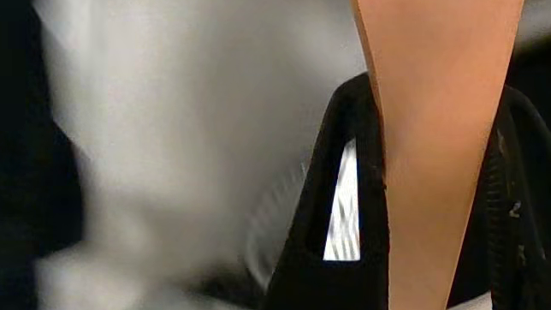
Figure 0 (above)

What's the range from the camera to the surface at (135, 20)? 34.6 inches
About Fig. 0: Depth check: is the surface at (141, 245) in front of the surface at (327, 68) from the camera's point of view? no
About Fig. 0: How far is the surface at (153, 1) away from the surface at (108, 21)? 3.8 inches
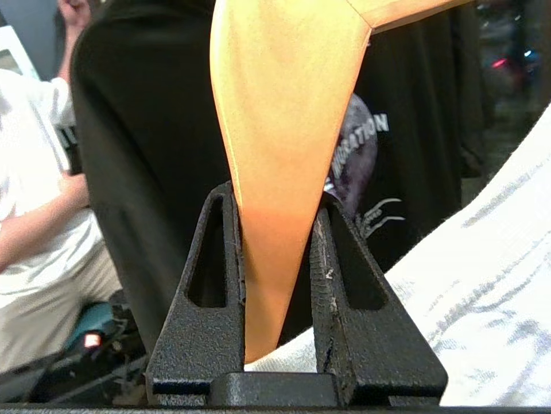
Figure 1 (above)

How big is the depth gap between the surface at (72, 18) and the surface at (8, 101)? 6.2 inches
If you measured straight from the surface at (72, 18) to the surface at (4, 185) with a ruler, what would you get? 24.7 inches
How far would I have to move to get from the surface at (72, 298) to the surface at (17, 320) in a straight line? 5.7 inches
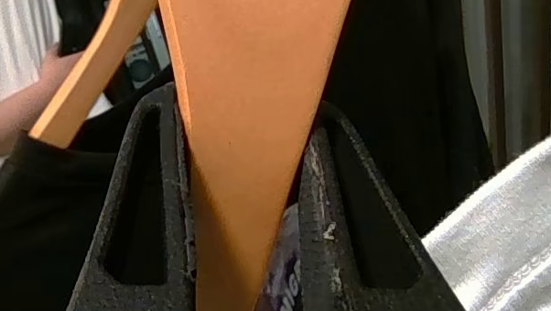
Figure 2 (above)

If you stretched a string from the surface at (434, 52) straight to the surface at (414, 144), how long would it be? 3.0 inches
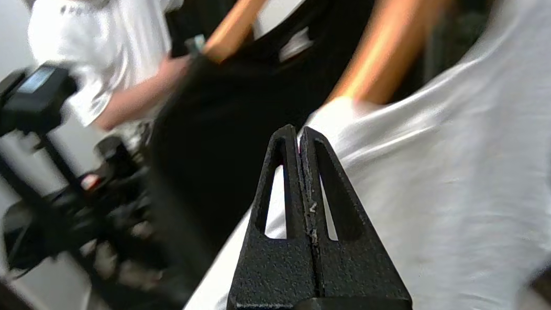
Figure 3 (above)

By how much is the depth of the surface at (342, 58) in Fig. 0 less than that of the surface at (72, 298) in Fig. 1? 12.3 inches
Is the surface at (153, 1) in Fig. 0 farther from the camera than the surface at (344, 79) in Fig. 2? yes
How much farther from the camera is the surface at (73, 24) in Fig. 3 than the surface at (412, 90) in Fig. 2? 20.7 inches
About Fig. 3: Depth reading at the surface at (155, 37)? 47.8 inches
